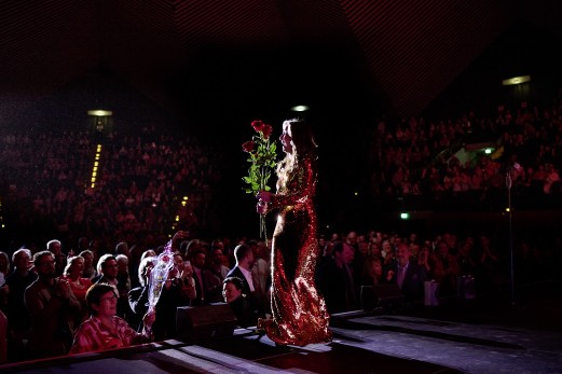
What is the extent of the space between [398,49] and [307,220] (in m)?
10.9

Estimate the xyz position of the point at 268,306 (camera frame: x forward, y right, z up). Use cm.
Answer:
(628, -16, -146)

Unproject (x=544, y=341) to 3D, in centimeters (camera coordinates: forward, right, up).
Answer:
(457, 231, -136)

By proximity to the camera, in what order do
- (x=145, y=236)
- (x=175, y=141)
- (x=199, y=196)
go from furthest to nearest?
(x=175, y=141) → (x=199, y=196) → (x=145, y=236)

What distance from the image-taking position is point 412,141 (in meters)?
15.4

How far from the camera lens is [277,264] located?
4392 mm

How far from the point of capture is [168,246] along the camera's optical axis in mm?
4427

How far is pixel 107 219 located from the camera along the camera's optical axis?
13.4m

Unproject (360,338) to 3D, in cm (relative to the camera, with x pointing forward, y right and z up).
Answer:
(468, 72, -138)

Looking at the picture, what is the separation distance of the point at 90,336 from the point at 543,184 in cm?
1135

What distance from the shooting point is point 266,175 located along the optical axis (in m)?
4.74

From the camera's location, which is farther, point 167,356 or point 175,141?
point 175,141

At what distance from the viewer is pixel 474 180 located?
1311 centimetres

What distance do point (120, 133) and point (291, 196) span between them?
15.4 metres

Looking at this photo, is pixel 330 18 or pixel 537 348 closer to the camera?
pixel 537 348

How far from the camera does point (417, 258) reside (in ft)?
27.7

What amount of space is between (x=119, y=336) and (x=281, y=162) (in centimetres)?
199

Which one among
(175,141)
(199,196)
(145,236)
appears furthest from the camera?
(175,141)

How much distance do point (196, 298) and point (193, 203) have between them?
8971mm

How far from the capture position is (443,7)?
13.5 m

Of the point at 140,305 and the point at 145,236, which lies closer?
the point at 140,305

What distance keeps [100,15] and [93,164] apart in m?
4.51

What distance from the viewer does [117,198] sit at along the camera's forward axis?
14513 millimetres
